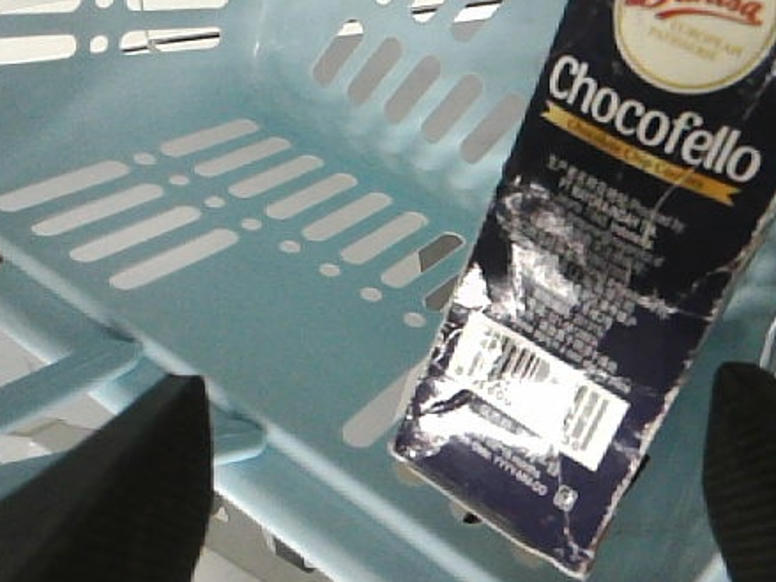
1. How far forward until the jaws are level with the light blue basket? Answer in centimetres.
20.1 centimeters
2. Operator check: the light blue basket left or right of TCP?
left
